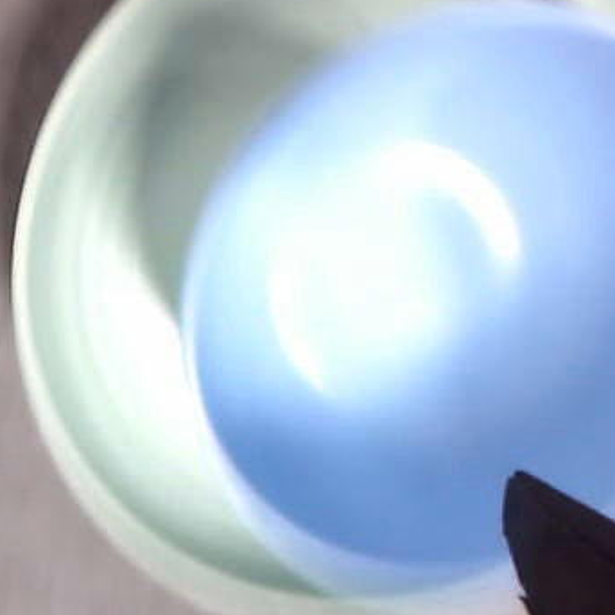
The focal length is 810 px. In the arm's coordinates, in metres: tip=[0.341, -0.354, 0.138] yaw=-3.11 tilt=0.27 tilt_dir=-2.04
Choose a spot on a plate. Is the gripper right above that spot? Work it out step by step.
Plate: at (106, 216)
Going straight down, the gripper lands at: (163, 365)
Offset right in the picture ≈ -0.015 m
Offset up in the picture ≈ 0.041 m
Picture right, in the arm's axes = (cos(yaw), sin(yaw)) = (cos(-3.11), sin(-3.11)) = (-1.000, -0.032)
Picture up, in the arm's axes = (-sin(yaw), cos(yaw)) = (0.032, -1.000)
Move = offset right × picture right + offset up × picture up = -0.015 × (-1.000, -0.032) + 0.041 × (0.032, -1.000) = (0.016, -0.041) m
Target = tip + move = (0.341, -0.354) + (0.016, -0.041) = (0.357, -0.395) m
Length of the move = √(0.016² + (-0.041)²) = 0.044 m
Lined up (within 0.02 m)? 0.044 ≥ 0.02, so no
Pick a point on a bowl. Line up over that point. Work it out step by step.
Bowl: at (463, 305)
Going straight down, the gripper lands at: (163, 365)
Offset right in the picture ≈ 0.086 m
Offset up in the picture ≈ 0.014 m
Picture right, in the arm's axes = (cos(yaw), sin(yaw)) = (cos(-3.11), sin(-3.11)) = (-1.000, -0.032)
Picture up, in the arm's axes = (-sin(yaw), cos(yaw)) = (0.032, -1.000)
Move = offset right × picture right + offset up × picture up = 0.086 × (-1.000, -0.032) + 0.014 × (0.032, -1.000) = (-0.086, -0.017) m
Target = tip + move = (0.341, -0.354) + (-0.086, -0.017) = (0.255, -0.371) m
Length of the move = √((-0.086)² + (-0.017)²) = 0.088 m
Already lined up (within 0.02 m)? 0.088 ≥ 0.02, so no
